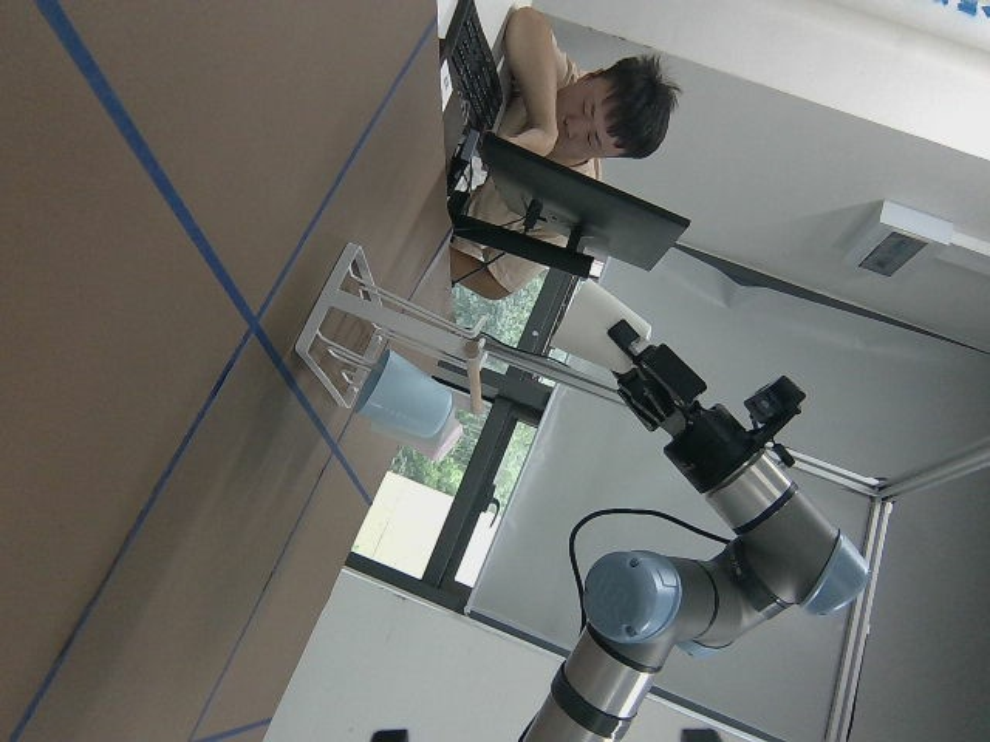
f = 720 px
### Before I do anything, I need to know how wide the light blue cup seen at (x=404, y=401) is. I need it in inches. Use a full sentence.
From the image, the width of the light blue cup seen at (x=404, y=401) is estimated at 4 in.

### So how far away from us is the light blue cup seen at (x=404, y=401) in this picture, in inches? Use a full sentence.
The camera sees the light blue cup seen at (x=404, y=401) at a depth of 29 in.

